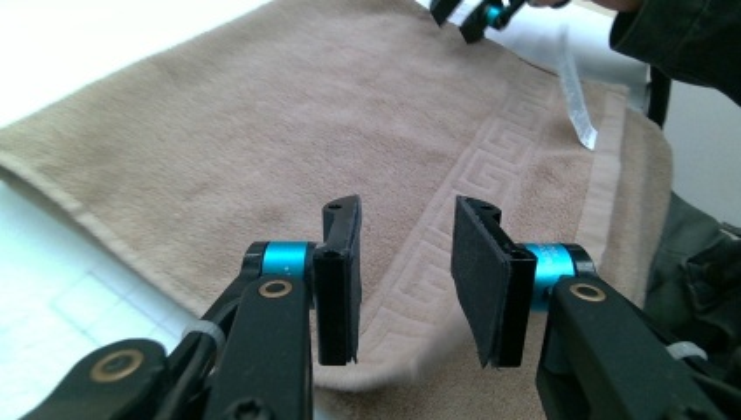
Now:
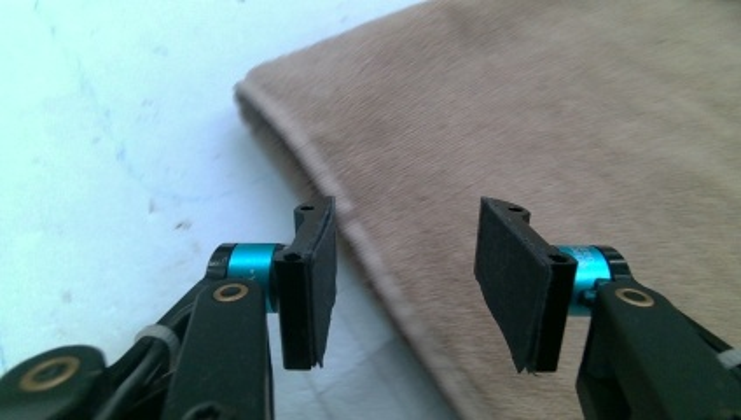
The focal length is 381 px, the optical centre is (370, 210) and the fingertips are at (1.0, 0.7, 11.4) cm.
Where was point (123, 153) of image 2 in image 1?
out of view
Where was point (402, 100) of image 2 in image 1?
[125, 130]
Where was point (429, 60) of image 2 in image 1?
[145, 99]
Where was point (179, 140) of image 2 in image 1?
out of view
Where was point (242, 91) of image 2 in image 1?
out of view
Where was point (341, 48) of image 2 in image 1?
[63, 105]
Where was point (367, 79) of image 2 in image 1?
[88, 121]
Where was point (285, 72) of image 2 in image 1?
[13, 131]
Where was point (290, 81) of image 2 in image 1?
[17, 135]
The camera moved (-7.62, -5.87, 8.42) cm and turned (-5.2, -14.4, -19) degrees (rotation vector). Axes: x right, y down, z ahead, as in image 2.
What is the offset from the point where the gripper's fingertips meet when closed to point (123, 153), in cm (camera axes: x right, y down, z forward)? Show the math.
Same point in image 1: out of view, so can't triangulate
Depth by eye ≈ 15.2 cm
Right of the camera = (x - centre x) * depth / focal length = (123 - 370) * 15.2 / 381 = -9.9 cm
Down from the camera = (y - centre y) * depth / focal length = (153 - 210) * 15.2 / 381 = -2.3 cm
Offset = (right, down, depth) - fingertips = (-9.9, -2.3, 15.2) - (1.0, 0.7, 11.4) = (-10.9, -3.0, 3.8) cm
Would closing now pinch that exact spot? no
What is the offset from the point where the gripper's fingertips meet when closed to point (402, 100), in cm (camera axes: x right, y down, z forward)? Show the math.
Same point in image 1: (125, 130)
Lens distortion: small
Corrected for the turn = (125, 130) rotated by (5.2, 14.4, 19) degrees = (277, 49)
Shift in x = 277 - 402 = -125 px
Pixels from centre = 277 - 370 = -93 px
Depth = (focal length * move right - pixels from centre * move ahead) / shift = (381 * (-7.62) - (-93) * 8.42) / (-125) = (-2903.22 - (-783.06)) / (-125) = -2120.16 / (-125) = 17.0 cm
Right of the camera = (x - centre x) * depth / focal length = (402 - 370) * 17.0 / 381 = 1.4 cm
Down from the camera = (y - centre y) * depth / focal length = (100 - 210) * 17.0 / 381 = -4.9 cm
Offset = (right, down, depth) - fingertips = (1.4, -4.9, 17.0) - (1.0, 0.7, 11.4) = (0.4, -5.6, 5.6) cm
Would closing now pinch that exact spot? no
